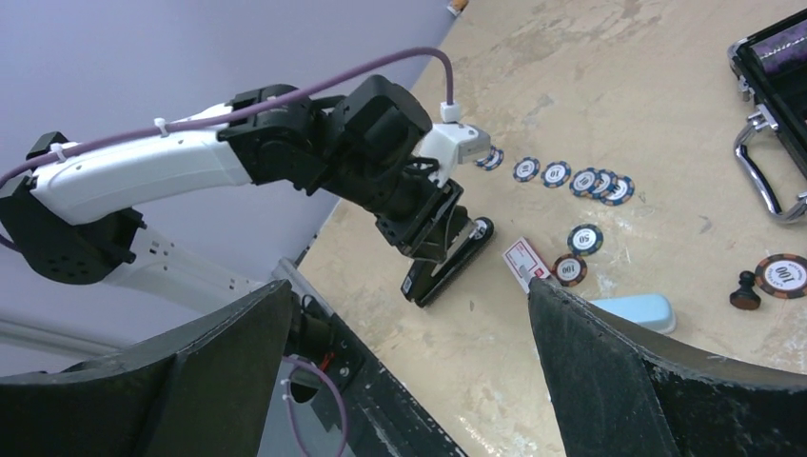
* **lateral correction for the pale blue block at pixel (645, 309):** Right.
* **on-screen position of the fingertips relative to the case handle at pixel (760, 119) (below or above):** Below.
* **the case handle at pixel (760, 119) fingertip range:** 16.7 in.
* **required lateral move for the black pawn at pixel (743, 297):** Right.
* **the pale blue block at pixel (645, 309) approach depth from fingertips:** 4.7 in.
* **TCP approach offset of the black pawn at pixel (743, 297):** 4.5 in.
